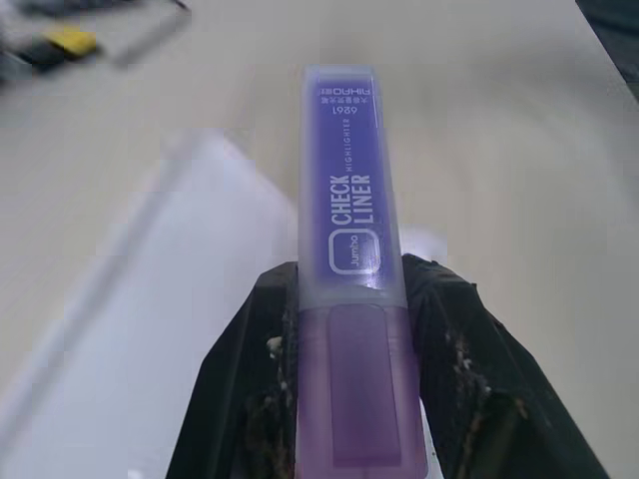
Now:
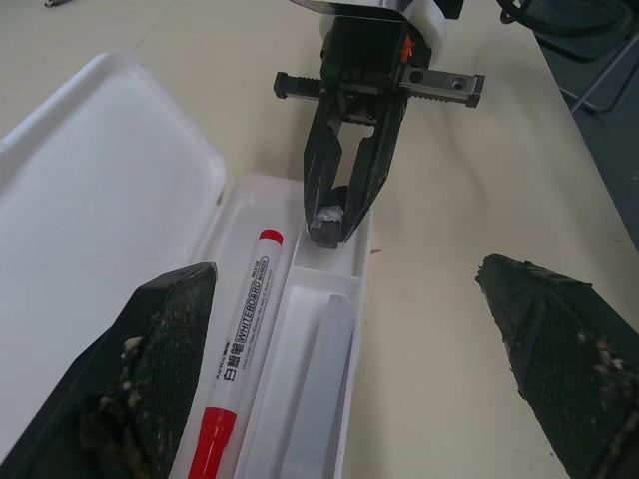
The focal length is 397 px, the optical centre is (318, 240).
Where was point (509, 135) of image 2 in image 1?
[578, 143]
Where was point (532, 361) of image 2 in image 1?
on the gripper
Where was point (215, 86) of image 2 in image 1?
[271, 123]
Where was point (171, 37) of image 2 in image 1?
[223, 77]
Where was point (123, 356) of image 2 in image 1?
on the gripper
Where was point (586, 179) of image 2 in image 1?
out of view
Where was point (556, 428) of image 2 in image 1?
on the gripper
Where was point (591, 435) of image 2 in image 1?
on the gripper
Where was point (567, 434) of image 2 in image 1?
on the gripper
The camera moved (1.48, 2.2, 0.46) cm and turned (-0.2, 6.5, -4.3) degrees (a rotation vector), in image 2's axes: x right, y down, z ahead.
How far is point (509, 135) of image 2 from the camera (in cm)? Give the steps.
In image 1: (578, 143)
Lens distortion: small
Without the rotation = (578, 143) rotated by (0.2, -6.5, 4.3) degrees = (524, 165)
Parallax in y = 165 - 135 = 30 px
Pixels from centre = 165 - 240 = -75 px
Depth = (focal length × move down - pixels from centre × move ahead) / parallax = (397 × 2.2 - (-75) × 0.46) / 30 = (873.4 - (-34.5)) / 30 = 907.9 / 30 = 30.3 cm
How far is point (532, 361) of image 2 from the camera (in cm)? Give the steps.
In image 1: it moves with the camera, so can't triangulate
Depth by eye ≈ 7.9 cm
